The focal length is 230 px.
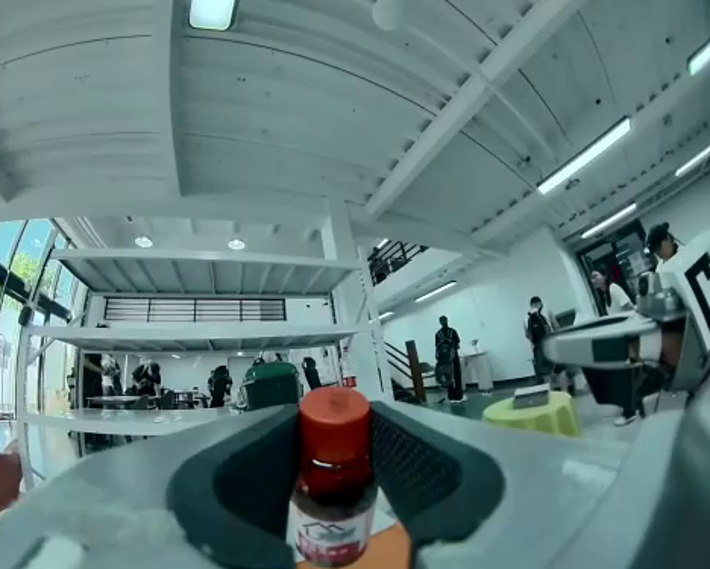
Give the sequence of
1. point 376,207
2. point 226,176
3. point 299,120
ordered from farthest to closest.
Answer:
1. point 376,207
2. point 226,176
3. point 299,120

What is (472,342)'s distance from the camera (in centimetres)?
438.1

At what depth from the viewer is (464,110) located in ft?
4.364

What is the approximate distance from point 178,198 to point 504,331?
16.838 ft

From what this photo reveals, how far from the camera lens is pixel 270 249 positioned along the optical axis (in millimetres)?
6129

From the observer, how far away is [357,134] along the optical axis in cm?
161.9

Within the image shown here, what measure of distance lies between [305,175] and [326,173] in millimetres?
193

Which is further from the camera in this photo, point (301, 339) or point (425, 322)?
point (425, 322)

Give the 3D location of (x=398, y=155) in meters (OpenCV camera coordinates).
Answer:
(0.405, -1.142, 1.891)

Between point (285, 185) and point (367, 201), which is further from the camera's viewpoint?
point (367, 201)

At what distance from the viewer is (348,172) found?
1983 mm

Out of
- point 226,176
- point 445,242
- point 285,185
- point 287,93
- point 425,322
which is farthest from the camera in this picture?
point 425,322

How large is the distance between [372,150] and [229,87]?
1.192m

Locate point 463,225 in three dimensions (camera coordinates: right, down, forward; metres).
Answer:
(1.584, -0.853, 3.182)

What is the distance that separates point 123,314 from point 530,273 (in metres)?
9.501

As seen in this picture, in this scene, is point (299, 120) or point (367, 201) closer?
point (299, 120)

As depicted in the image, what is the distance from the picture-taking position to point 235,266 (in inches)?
46.71

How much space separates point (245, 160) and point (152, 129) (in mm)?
754

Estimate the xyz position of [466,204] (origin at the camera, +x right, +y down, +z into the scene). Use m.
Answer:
(1.419, -1.005, 2.717)

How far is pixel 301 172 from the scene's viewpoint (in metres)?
1.867

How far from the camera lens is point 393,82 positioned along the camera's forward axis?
4.132 feet

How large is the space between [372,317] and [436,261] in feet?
9.411

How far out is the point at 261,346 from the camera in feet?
4.815
